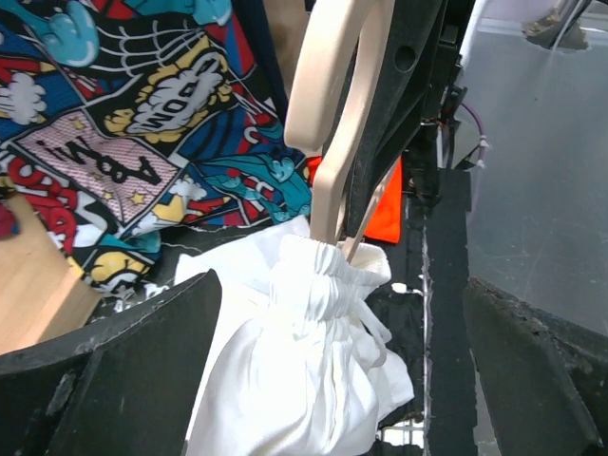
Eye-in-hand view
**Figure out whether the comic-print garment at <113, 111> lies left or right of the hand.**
The comic-print garment at <113, 111>? left.

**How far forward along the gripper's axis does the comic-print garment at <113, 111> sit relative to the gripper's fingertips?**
Looks like 0.264 m.

